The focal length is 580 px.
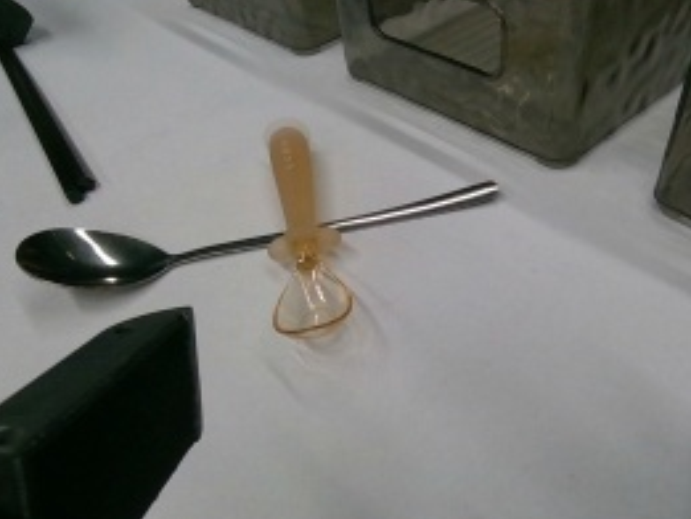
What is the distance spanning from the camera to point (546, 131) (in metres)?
0.232

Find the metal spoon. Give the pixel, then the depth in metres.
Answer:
(96, 258), 0.228 metres

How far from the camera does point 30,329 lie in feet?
0.738

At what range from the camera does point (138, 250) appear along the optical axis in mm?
235

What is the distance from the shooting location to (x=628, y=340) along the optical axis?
0.173m

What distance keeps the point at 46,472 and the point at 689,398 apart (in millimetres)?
162

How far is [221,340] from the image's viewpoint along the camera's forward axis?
0.669 ft

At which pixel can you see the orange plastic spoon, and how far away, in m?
(303, 226), 0.230 m

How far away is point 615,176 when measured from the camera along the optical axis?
23.0 cm

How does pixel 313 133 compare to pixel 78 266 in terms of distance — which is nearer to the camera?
pixel 78 266

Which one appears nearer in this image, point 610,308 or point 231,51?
point 610,308

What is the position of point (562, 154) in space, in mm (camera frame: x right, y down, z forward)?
(92, -44, 235)

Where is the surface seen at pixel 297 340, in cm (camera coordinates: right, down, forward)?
(-1.6, 2.8, 19.8)

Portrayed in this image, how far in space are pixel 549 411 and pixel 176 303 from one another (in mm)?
139

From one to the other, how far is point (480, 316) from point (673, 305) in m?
0.064

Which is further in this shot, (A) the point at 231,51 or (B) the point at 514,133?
(A) the point at 231,51

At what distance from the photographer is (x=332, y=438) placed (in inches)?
6.65

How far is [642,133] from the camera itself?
24.7 cm

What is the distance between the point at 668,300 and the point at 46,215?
0.862ft
